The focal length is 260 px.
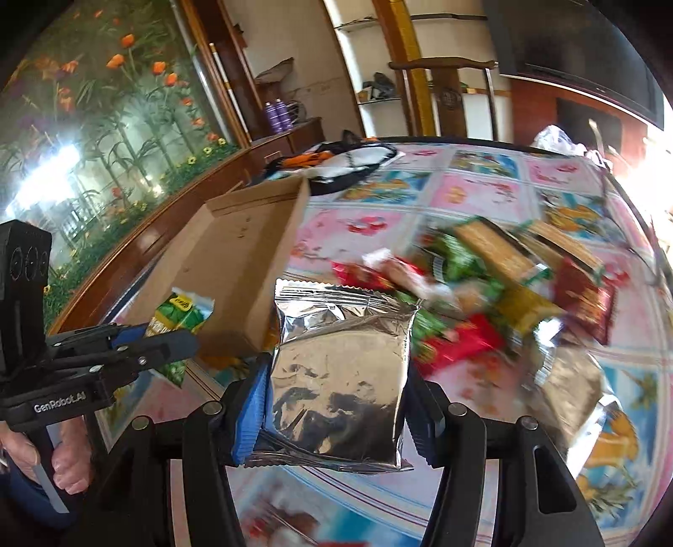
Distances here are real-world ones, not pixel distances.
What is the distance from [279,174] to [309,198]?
19.6 centimetres

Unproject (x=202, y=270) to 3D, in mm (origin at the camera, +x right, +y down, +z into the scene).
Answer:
(-180, -28, 328)

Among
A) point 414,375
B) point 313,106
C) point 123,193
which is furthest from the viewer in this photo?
point 313,106

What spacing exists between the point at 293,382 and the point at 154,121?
1416 millimetres

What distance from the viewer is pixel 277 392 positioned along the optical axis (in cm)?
9.8

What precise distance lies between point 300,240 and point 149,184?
108.3 centimetres

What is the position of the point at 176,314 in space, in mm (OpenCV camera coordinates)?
(-107, 16, 153)

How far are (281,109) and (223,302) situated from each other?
59.48 inches

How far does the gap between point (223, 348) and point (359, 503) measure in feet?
0.529

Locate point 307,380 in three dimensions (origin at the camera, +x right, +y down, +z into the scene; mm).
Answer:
(-10, 36, 100)

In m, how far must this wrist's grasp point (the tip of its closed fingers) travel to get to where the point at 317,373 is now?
0.029

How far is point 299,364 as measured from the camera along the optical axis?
10.3 cm

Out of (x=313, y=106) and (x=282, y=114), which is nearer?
(x=282, y=114)

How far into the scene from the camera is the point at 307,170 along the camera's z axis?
1.338ft

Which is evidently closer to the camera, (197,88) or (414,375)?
(414,375)

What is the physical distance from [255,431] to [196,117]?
1.538 metres

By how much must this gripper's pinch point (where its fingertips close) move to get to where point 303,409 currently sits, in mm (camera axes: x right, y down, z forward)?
(-13, 10, -35)

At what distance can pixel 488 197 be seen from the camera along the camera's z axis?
0.941 feet

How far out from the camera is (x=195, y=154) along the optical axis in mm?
1082

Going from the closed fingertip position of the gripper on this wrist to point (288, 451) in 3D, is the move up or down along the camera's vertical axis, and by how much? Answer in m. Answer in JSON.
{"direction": "down", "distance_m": 0.027}

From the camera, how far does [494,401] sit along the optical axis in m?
0.132

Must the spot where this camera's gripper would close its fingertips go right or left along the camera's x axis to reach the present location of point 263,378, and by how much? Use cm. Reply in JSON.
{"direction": "left", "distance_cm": 2.9}

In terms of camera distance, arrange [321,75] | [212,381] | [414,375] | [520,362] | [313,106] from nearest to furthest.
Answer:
[414,375]
[520,362]
[212,381]
[321,75]
[313,106]

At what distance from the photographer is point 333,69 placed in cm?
120.4

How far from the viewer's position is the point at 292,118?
1427 mm

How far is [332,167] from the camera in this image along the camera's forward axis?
1.305ft

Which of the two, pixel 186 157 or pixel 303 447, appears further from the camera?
pixel 186 157
